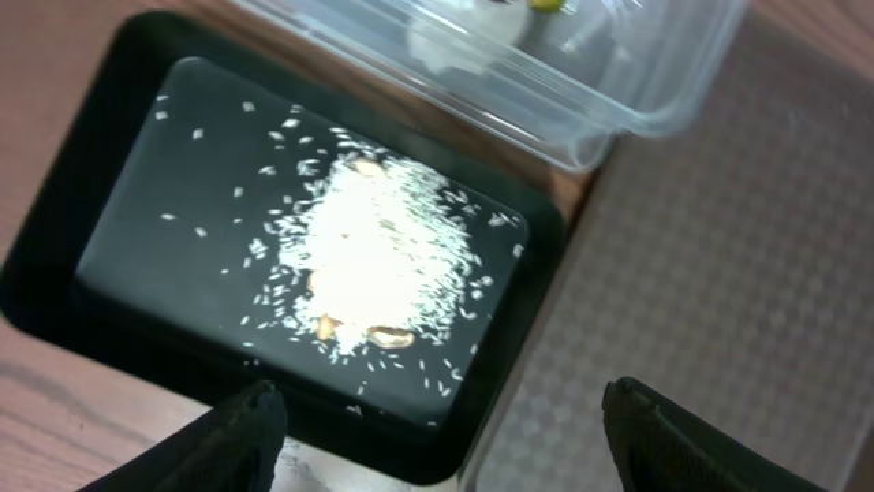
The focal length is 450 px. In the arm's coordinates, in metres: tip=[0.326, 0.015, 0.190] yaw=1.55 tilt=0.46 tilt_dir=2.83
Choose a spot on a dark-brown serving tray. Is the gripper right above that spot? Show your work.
Dark-brown serving tray: pixel (739, 274)
Spot straight below the gripper: (395, 294)
Gap right in the picture ≈ 0.245 m
Gap up in the picture ≈ 0.013 m
Picture right, in the arm's axes = (cos(yaw), sin(yaw)) = (cos(1.55), sin(1.55)) = (0.021, 1.000)
Picture up, in the arm's axes = (-sin(yaw), cos(yaw)) = (-1.000, 0.021)
Move = gap right × picture right + gap up × picture up = 0.245 × (0.021, 1.000) + 0.013 × (-1.000, 0.021) = (-0.008, 0.245) m
New position = tip + move = (0.326, 0.015) + (-0.008, 0.245) = (0.318, 0.260) m
Length of the move = √((-0.008)² + 0.245²) = 0.245 m
Lined up (within 0.02 m)? 0.245 ≥ 0.02, so no
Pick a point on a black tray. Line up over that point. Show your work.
Black tray: pixel (94, 246)
Spot straight below the gripper: (395, 294)
Gap right in the picture ≈ -0.184 m
Gap up in the picture ≈ 0.029 m
Picture right, in the arm's axes = (cos(yaw), sin(yaw)) = (cos(1.55), sin(1.55)) = (0.021, 1.000)
Picture up, in the arm's axes = (-sin(yaw), cos(yaw)) = (-1.000, 0.021)
Move = gap right × picture right + gap up × picture up = -0.184 × (0.021, 1.000) + 0.029 × (-1.000, 0.021) = (-0.033, -0.183) m
New position = tip + move = (0.326, 0.015) + (-0.033, -0.183) = (0.293, -0.168) m
Length of the move = √((-0.033)² + (-0.183)²) = 0.186 m
Lined up before moving (within 0.02 m)? 0.186 ≥ 0.02, so no
